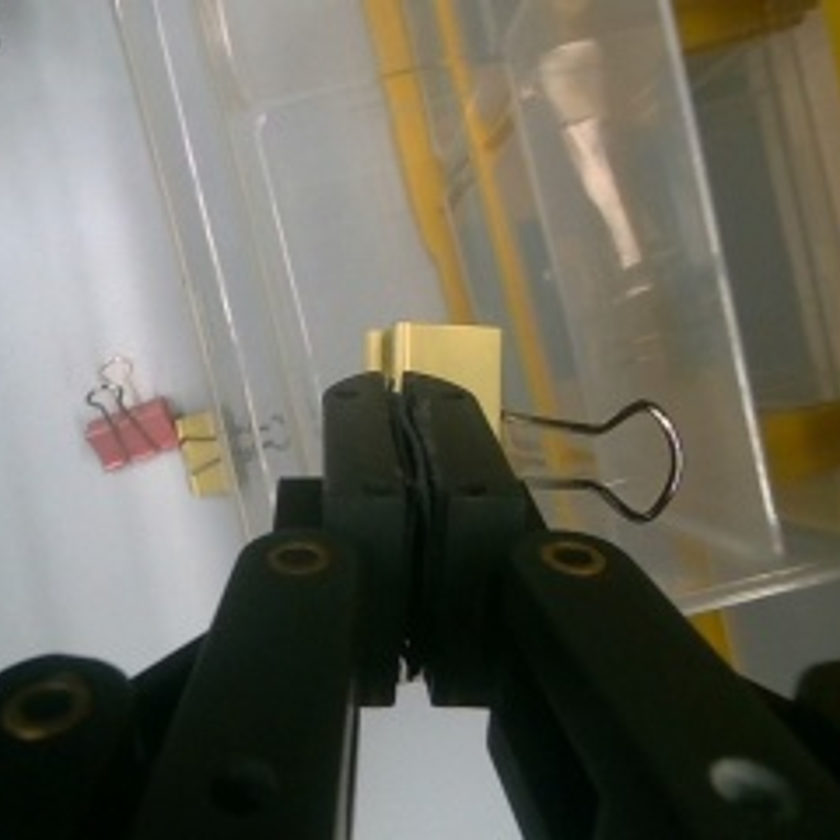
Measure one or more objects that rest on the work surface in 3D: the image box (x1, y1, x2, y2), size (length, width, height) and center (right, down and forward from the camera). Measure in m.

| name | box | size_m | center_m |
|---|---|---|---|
| pink binder clip | [88, 357, 178, 472] | [0.054, 0.043, 0.020] | [-0.148, -0.005, 0.375] |

